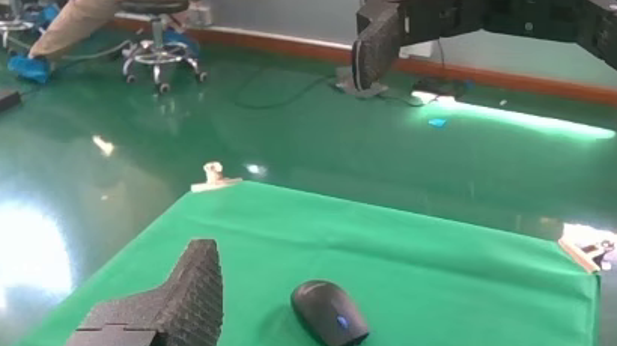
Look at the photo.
Query: Set the gripper width for the mouse: how wide is it (centimetres)? No need to be exact.
Result: 6 cm
